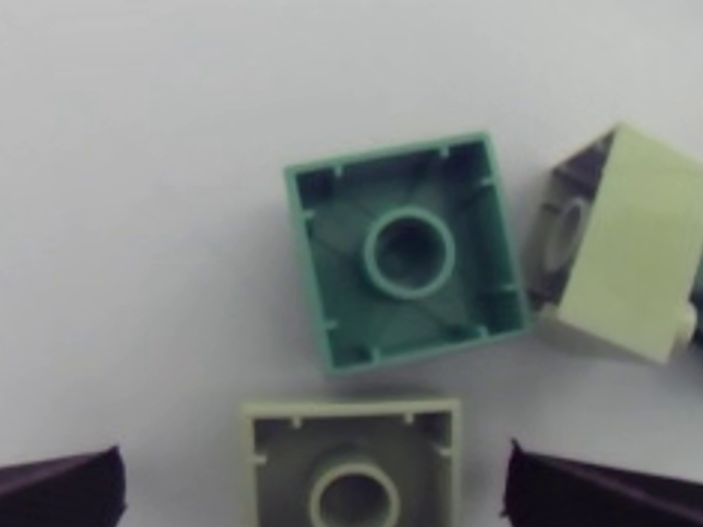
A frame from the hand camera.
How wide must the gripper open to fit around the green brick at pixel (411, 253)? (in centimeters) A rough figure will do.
3cm.
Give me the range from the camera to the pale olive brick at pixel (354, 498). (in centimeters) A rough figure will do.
10cm.
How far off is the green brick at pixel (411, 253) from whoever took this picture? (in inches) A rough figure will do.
4in.
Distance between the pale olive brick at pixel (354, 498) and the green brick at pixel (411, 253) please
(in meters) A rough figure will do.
0.04m.
